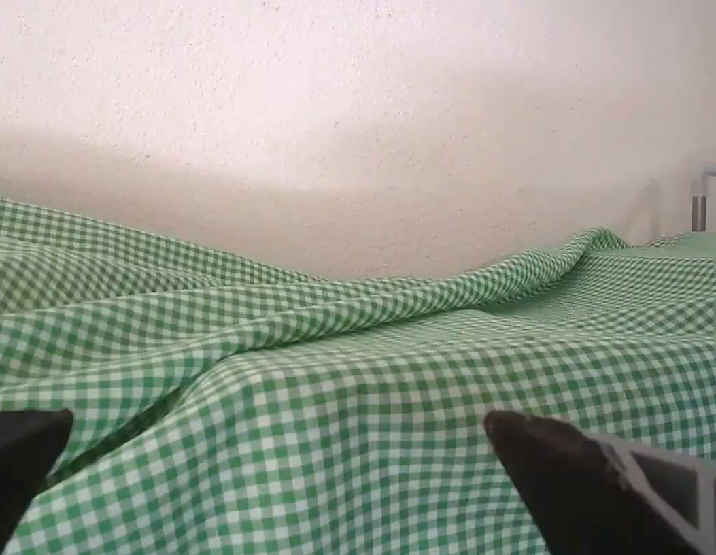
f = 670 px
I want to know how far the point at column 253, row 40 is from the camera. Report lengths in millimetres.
506
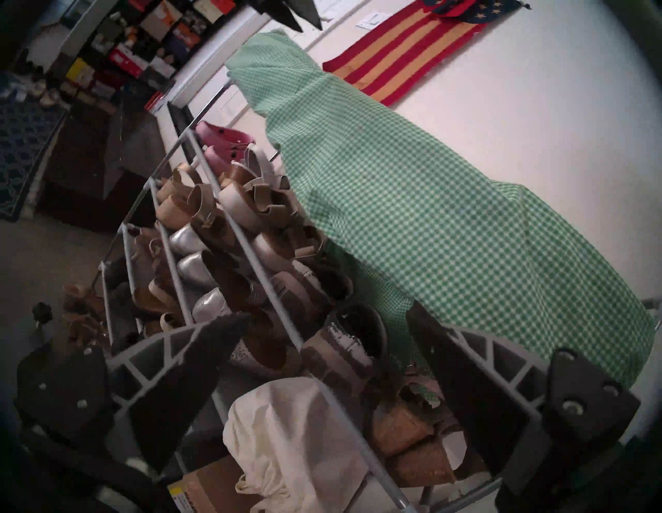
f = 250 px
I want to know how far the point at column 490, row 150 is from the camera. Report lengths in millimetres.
550
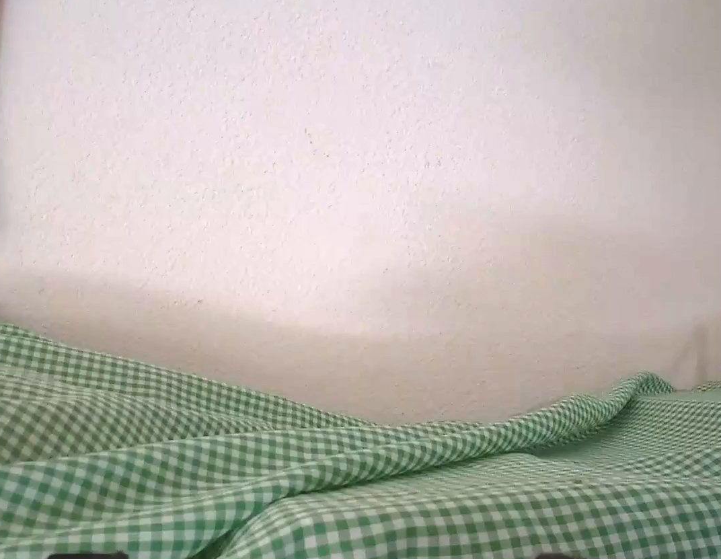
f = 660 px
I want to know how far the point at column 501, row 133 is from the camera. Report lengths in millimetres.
599
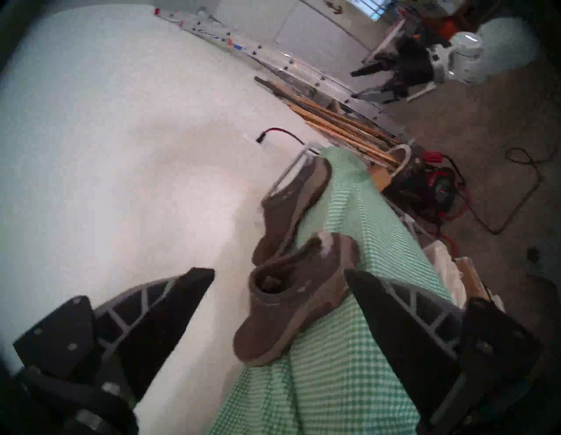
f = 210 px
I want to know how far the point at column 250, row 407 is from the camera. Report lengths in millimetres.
242
